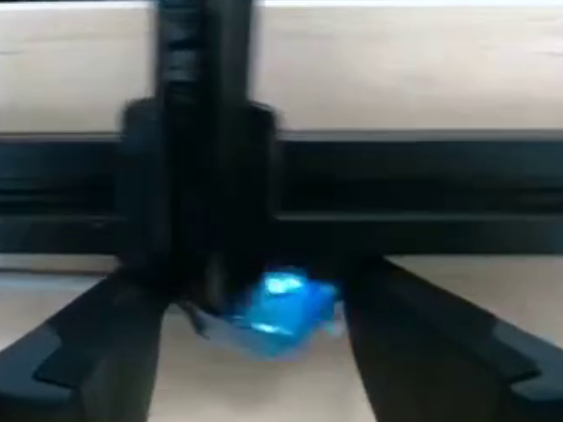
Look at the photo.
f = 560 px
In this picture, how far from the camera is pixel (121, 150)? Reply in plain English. The depth is 3.5 inches.
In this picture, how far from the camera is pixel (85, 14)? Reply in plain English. The depth is 4.0 inches.
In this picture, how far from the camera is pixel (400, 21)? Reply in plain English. The depth is 4.3 inches.
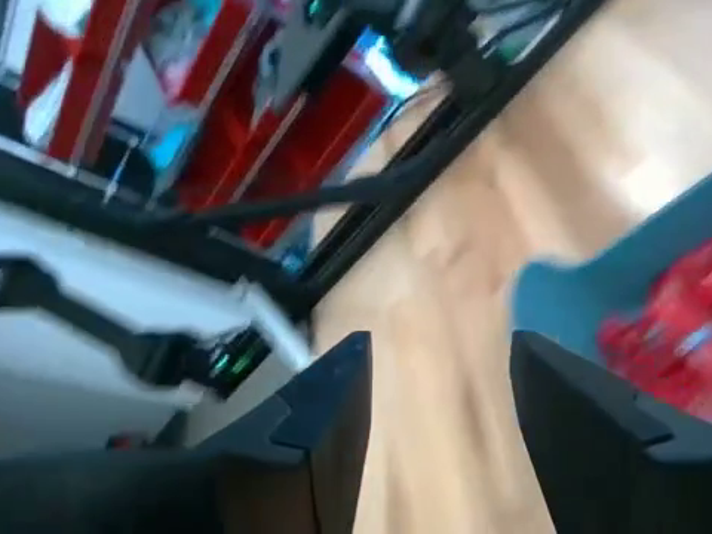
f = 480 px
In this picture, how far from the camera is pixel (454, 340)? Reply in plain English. The depth is 15.5 inches.
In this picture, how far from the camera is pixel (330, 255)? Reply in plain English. The depth is 24.8 inches.
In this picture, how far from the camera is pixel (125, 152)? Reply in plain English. The depth is 100.7 inches.
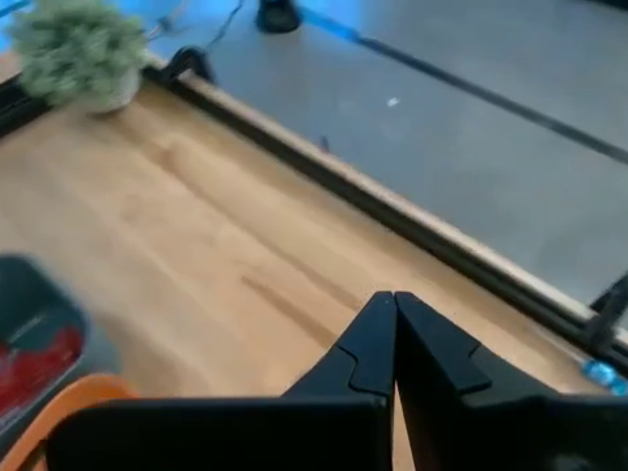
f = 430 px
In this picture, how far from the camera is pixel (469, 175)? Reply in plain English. The depth is 62.8 inches.
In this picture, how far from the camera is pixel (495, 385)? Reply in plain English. The depth is 2.3 inches.
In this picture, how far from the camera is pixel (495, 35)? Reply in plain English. The depth is 82.2 inches.
